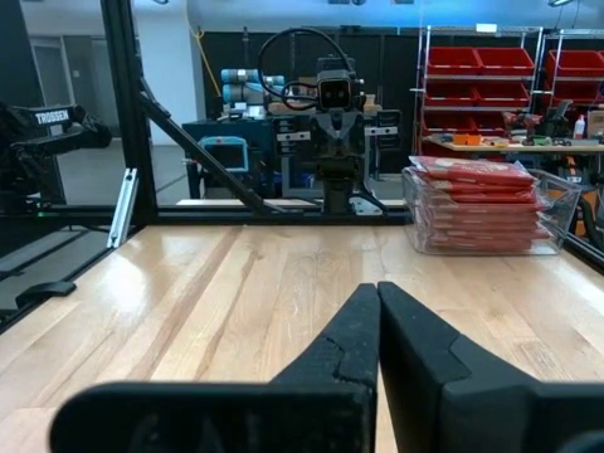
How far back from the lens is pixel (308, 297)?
About 49.8 cm.
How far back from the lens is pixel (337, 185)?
About 74.6 cm.
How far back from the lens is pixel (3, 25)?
About 261.6 cm.
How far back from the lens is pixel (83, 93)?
About 453.3 cm.
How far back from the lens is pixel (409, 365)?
About 7.1 cm.
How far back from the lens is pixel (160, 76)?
About 457.6 cm.
